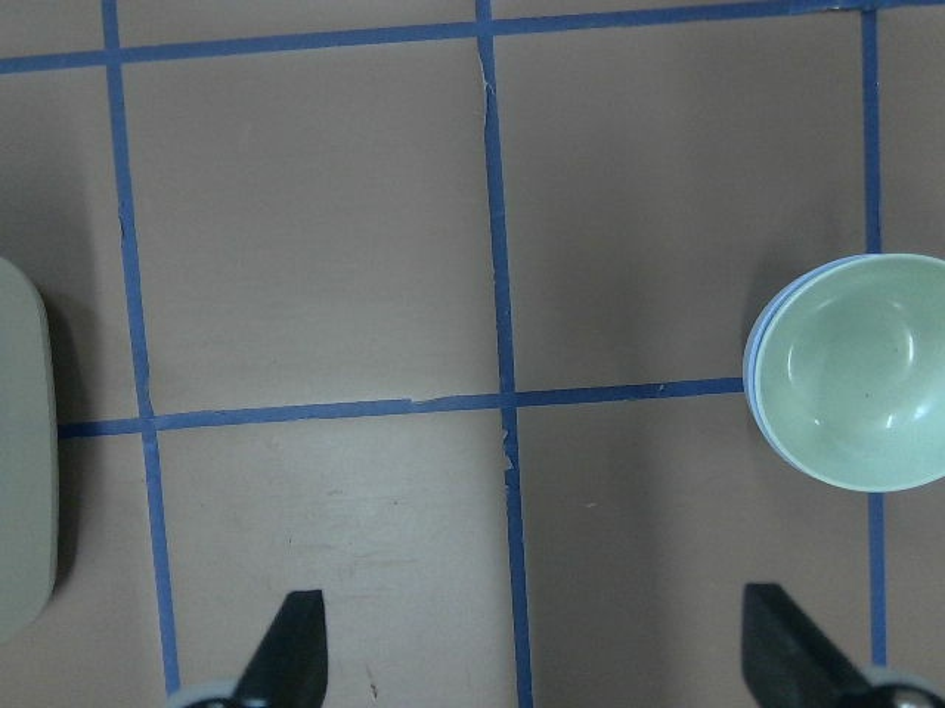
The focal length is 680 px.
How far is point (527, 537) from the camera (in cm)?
46.1
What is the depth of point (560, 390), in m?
0.453
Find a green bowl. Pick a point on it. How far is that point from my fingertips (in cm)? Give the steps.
Where the fingertips would meet: at (529, 602), depth ≈ 16.0 cm
Green bowl: at (845, 390), depth ≈ 44.0 cm
Ahead = object depth - fingertip depth = 44.0 - 16.0 = 28.0 cm
Right of the fingertips ≈ 22.5 cm
Down from the fingertips ≈ -3.6 cm
Distance = √(ahead² + right² + down²) = √(28.0² + 22.5² + (-3.6)²) = 36.1 cm
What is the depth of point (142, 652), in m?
0.470
